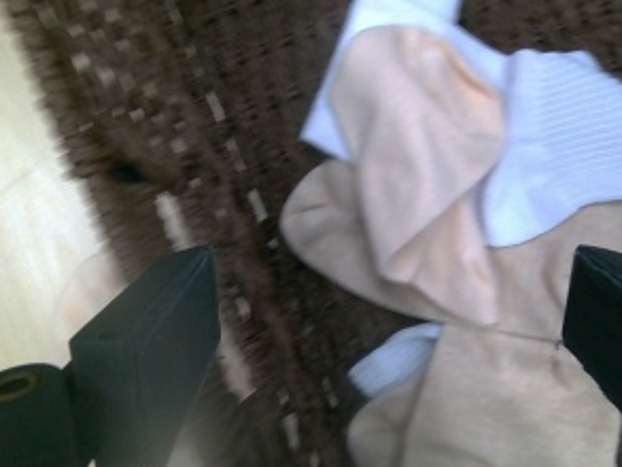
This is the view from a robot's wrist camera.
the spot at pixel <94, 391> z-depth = 0.07 m
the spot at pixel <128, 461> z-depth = 0.07 m
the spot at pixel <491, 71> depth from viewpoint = 0.21 m
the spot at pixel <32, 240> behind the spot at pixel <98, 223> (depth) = 0.13 m
